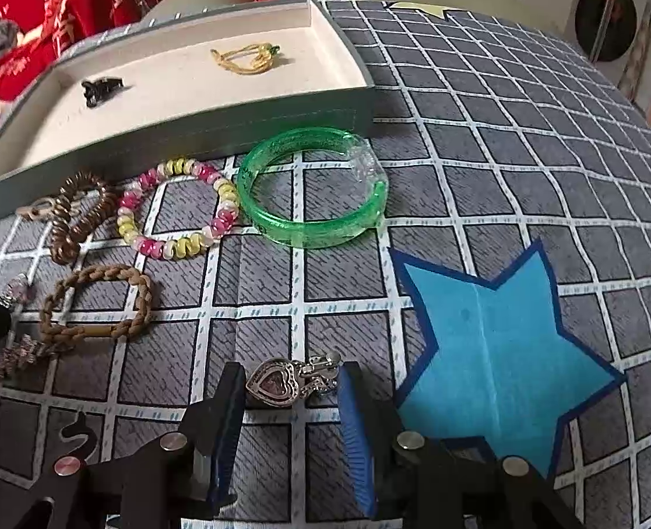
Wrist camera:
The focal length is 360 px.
I want to know how far the surface at [461, 200] is from the camera.
179 millimeters.
At which pixel can you see a grey tray, and how far away, in millimetres?
[159, 143], 175 millimeters
Point to the silver heart earring.
[279, 382]
